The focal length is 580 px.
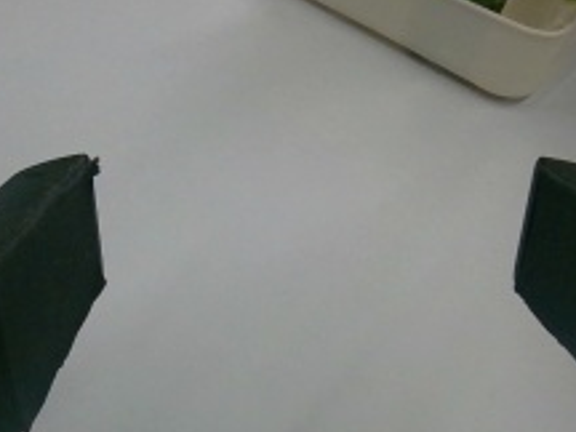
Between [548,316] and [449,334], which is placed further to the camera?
[449,334]

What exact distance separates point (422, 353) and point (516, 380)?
1.44 inches

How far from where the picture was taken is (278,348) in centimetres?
21.7

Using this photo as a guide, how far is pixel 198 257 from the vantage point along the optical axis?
9.50 inches

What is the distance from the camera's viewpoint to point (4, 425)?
2.94 inches

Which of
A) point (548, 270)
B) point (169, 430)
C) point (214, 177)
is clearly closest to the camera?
point (548, 270)

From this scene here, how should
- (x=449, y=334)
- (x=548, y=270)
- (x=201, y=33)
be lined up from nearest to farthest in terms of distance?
1. (x=548, y=270)
2. (x=449, y=334)
3. (x=201, y=33)

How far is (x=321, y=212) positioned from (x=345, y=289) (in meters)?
0.044

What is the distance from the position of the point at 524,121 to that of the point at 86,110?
24.8cm

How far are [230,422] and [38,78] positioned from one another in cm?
21.7

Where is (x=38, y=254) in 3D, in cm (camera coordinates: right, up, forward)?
(-3.5, -0.5, 8.0)

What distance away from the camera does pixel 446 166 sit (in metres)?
0.306

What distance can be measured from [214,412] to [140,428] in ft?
0.083

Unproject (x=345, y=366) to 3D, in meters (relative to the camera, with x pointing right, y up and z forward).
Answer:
(0.021, -0.056, 0.216)

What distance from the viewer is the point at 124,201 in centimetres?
25.7

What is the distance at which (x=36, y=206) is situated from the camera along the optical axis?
83 millimetres

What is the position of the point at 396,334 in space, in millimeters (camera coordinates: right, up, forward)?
(42, -47, 230)

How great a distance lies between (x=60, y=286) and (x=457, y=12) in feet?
1.001

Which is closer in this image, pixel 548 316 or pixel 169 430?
pixel 548 316

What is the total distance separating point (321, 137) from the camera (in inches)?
12.12

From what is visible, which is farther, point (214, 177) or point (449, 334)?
point (214, 177)

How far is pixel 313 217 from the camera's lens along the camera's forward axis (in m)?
0.267

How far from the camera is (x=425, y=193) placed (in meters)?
0.290
